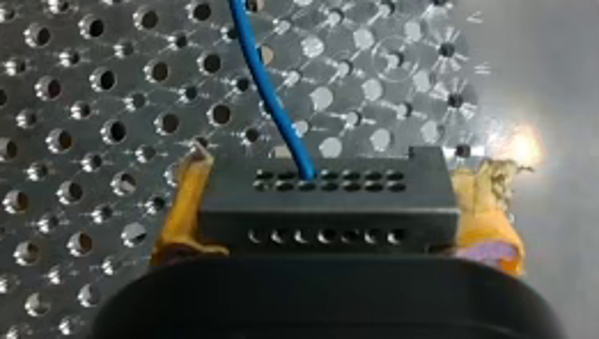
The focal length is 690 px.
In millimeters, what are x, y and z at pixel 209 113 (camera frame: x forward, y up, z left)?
(264, 22, 34)

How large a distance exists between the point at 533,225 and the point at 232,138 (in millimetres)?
123

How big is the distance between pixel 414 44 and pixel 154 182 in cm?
11.3

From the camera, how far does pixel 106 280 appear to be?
0.268 m

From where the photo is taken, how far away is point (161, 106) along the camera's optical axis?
0.861ft

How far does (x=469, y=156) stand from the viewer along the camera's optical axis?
0.267 meters

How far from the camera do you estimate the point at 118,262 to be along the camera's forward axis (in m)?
0.268

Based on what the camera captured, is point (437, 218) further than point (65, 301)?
No

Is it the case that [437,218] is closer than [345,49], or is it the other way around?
[437,218]

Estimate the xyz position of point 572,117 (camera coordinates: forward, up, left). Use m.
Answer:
(0.266, 0.020, -0.107)

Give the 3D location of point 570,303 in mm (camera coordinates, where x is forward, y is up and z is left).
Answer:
(272, -53, -108)

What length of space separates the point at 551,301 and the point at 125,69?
18.9 centimetres

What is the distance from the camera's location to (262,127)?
0.264 m

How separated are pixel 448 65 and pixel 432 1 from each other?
26 millimetres

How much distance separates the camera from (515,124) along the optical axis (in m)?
0.266

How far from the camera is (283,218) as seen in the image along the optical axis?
0.360ft

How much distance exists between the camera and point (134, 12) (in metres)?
0.259

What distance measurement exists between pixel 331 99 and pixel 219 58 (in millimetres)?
46

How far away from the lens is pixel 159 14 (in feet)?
0.851

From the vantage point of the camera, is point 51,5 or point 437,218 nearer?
point 437,218

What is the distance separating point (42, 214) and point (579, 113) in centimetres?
21.1
